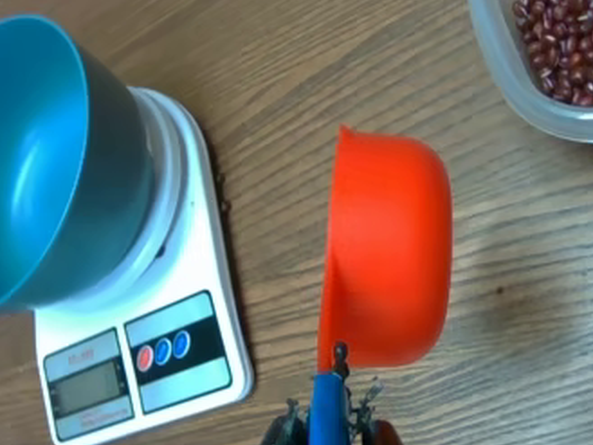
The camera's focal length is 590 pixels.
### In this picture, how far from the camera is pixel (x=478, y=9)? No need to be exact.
23 cm.

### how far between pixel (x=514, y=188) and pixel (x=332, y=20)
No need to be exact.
16 cm.

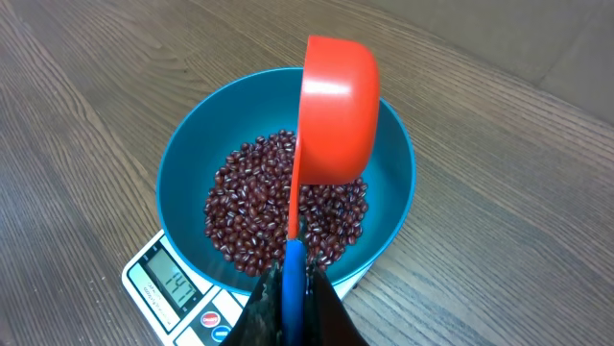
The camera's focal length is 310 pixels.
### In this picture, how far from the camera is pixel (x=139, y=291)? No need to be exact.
26 cm.

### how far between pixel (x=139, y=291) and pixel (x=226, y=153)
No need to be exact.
14 cm.

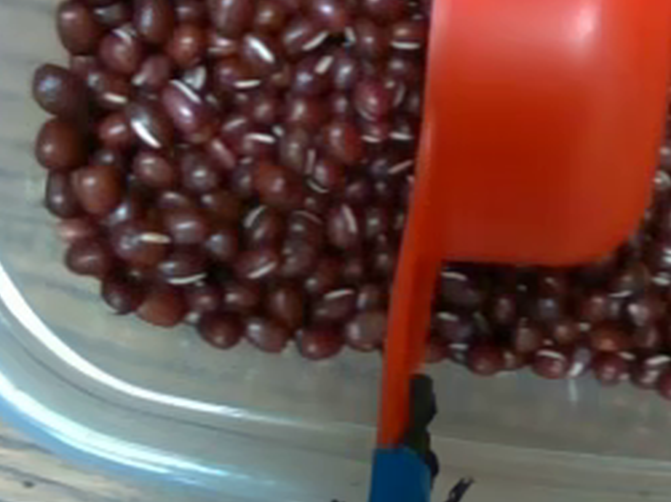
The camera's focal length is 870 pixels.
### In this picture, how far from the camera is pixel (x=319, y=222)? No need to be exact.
13 cm.

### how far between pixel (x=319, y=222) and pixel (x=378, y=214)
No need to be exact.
1 cm.

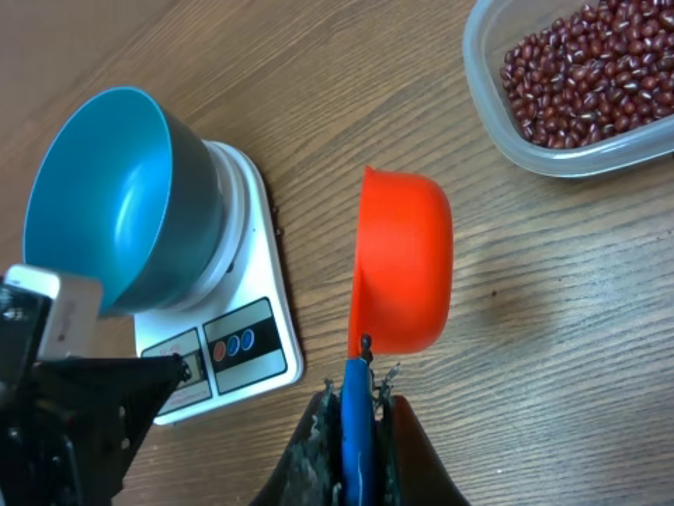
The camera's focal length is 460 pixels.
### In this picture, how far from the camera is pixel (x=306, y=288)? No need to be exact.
34 cm.

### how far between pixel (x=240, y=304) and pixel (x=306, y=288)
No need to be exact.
5 cm.

